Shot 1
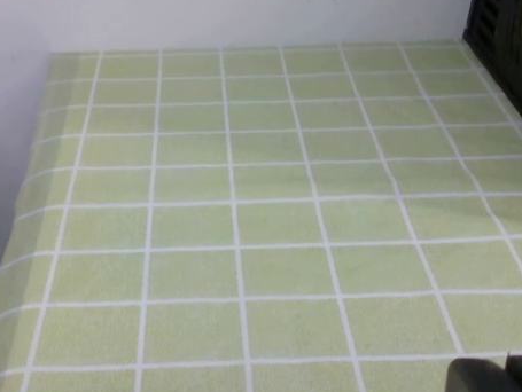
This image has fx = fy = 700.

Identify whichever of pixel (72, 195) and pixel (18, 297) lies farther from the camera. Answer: pixel (72, 195)
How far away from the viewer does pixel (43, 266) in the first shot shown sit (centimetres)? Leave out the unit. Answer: 36.5
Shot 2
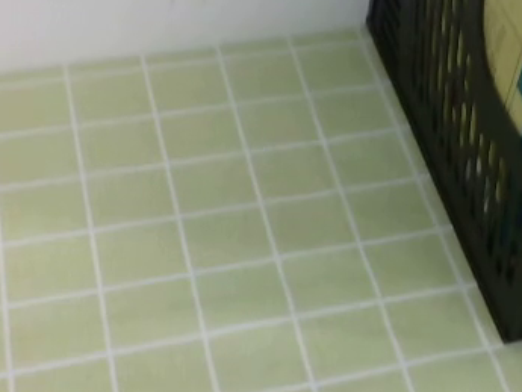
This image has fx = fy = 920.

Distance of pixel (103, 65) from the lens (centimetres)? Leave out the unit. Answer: 62.8
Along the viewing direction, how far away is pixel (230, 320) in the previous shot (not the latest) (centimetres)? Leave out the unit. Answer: 33.7
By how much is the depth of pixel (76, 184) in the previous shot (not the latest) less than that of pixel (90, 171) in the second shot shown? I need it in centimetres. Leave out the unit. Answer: 13.9
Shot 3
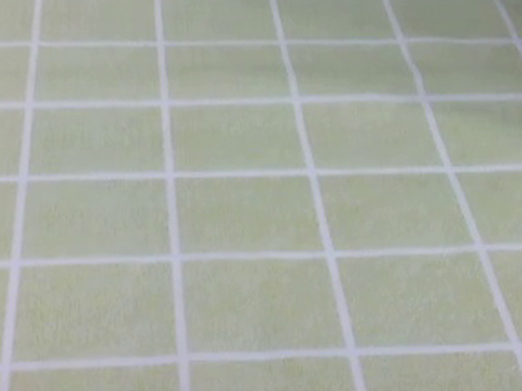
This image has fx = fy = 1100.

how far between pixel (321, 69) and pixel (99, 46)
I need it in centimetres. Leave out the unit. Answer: 8.9
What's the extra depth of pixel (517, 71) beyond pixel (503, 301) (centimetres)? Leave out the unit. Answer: 10.0
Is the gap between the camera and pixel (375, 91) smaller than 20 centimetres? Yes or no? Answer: No.
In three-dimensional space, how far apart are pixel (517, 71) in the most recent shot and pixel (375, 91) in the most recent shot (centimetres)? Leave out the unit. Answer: 6.2
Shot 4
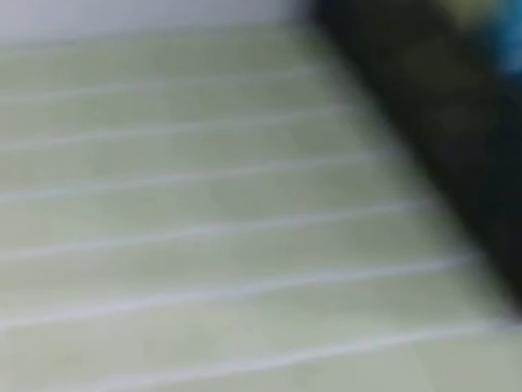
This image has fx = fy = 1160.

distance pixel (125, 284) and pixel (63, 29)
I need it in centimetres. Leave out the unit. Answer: 21.6
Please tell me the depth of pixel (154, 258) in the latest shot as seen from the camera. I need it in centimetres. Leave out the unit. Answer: 48.7
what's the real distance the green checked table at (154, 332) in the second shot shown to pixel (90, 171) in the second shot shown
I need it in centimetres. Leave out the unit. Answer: 12.3
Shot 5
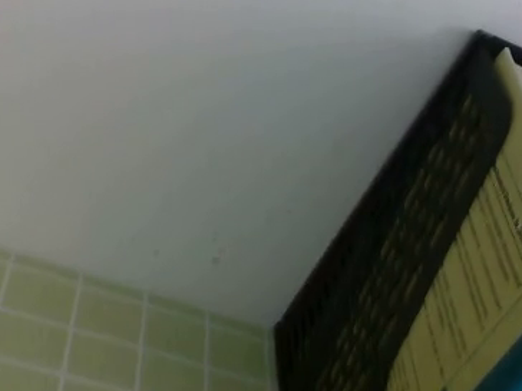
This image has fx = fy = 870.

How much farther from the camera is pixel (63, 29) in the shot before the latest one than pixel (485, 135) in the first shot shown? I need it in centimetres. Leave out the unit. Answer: 15.3
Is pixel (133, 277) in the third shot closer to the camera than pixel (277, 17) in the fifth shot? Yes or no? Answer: Yes.
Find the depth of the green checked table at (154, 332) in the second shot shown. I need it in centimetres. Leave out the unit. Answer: 49.5
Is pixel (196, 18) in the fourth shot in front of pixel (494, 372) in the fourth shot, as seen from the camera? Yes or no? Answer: No.
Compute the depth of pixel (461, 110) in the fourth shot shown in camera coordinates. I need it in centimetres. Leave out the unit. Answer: 47.6
